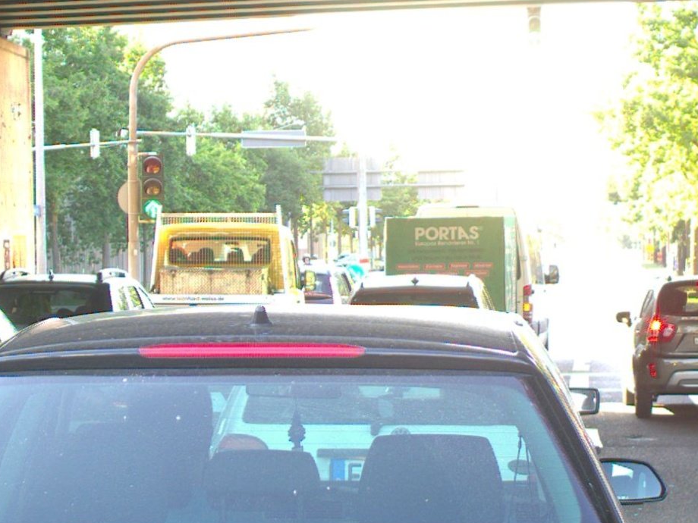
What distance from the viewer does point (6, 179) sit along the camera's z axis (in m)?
34.9

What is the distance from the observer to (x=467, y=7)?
3638 centimetres

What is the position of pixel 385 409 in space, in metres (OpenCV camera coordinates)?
(0.07, 0.26, 4.66)

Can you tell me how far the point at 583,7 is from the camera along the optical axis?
36.3 m

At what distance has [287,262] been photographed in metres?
36.1

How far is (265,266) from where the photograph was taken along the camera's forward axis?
36.0 metres

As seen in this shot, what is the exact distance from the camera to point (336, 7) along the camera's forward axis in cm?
3622

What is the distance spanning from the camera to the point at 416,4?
3604cm

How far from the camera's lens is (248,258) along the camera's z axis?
36.0m

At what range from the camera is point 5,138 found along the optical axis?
34986mm
